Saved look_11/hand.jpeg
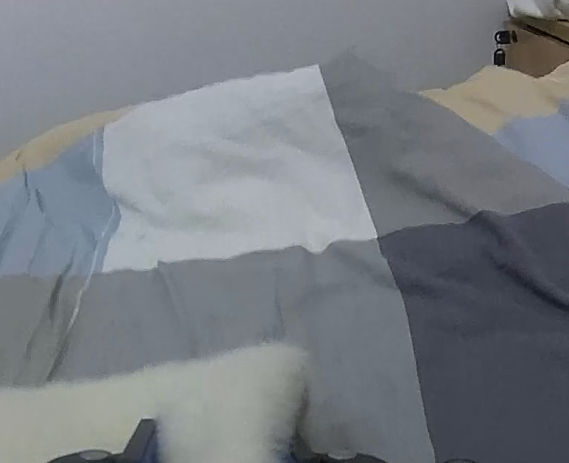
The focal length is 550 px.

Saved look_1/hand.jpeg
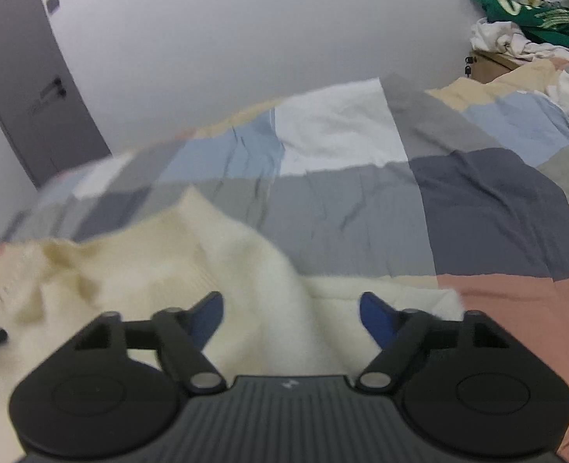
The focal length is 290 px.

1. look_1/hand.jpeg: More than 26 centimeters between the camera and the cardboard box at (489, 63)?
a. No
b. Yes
b
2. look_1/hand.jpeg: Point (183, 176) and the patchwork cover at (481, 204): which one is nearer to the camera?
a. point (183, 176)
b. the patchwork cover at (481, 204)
b
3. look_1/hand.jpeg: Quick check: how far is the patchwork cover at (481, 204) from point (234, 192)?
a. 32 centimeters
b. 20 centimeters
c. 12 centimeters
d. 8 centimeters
a
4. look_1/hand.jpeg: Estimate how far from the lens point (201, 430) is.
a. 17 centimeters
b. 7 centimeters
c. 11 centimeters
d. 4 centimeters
d
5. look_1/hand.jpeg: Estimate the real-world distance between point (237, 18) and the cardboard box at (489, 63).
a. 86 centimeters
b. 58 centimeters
a
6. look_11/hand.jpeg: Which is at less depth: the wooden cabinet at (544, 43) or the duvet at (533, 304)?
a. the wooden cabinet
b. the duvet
b
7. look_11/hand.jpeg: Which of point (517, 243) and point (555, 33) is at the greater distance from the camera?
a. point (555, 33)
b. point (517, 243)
a
